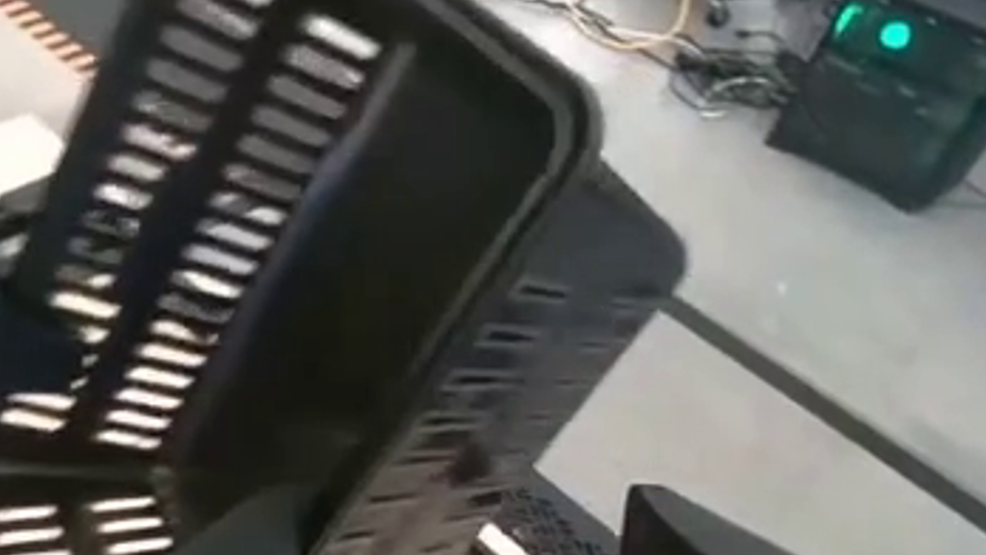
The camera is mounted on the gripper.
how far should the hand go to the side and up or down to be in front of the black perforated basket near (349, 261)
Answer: Move the gripper 0.6 inches left and 0.2 inches up.
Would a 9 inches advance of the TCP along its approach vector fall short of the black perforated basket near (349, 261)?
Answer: No.
